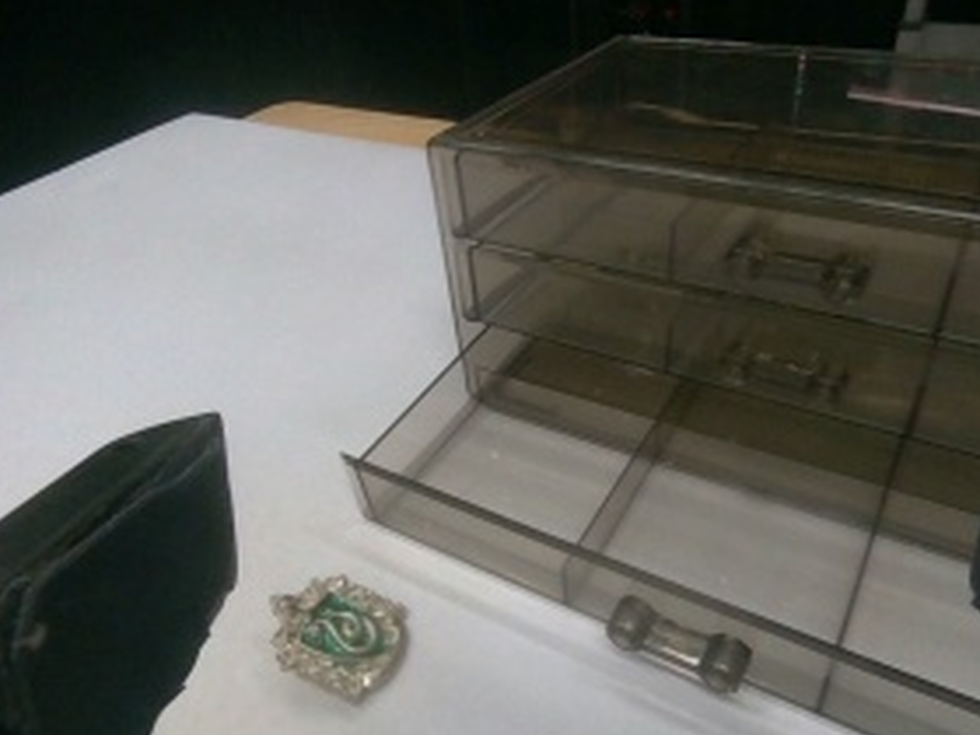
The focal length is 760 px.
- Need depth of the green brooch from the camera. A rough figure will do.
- The depth is 21 centimetres.
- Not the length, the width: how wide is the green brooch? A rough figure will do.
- Probably around 4 centimetres.
